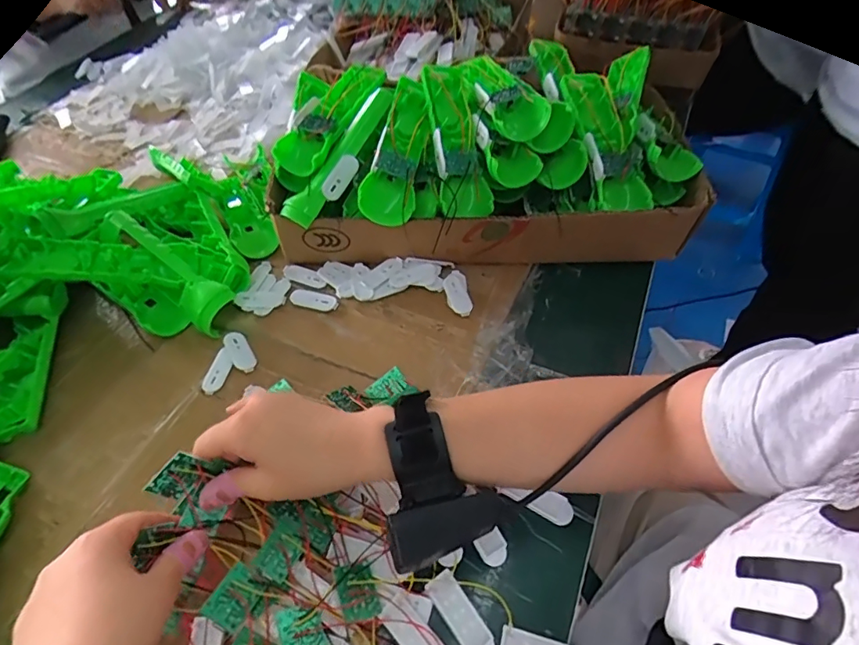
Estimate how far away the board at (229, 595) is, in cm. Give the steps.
Opposite edges: (252, 569), (216, 625)
True size ≈ 4.2 cm
Apparent size = √((252 - 216)² + (625 - 569)²) = 67 px
Focal length ≈ 510 px
Distance from the camera = focal length × true size / apparent size = 510 × 4.2 / 67 = 32.0 cm
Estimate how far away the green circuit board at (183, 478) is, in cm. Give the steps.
Opposite edges: (143, 490), (223, 464)
True size ≈ 5.5 cm
Apparent size = √((223 - 143)² + (490 - 464)²) = 84 px
Distance from the camera = focal length × true size / apparent size = 510 × 5.5 / 84 = 33.4 cm
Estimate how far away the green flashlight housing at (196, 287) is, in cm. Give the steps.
Opposite edges: (107, 217), (227, 304)
True size ≈ 14.5 cm
Apparent size = √((227 - 107)² + (304 - 217)²) = 148 px
Distance from the camera = focal length × true size / apparent size = 510 × 14.5 / 148 = 50.0 cm
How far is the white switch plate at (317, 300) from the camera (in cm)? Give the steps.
Opposite edges: (290, 295), (338, 306)
True size ≈ 4.9 cm
Apparent size = √((338 - 290)² + (306 - 295)²) = 49 px
Distance from the camera = focal length × true size / apparent size = 510 × 4.9 / 49 = 51.0 cm
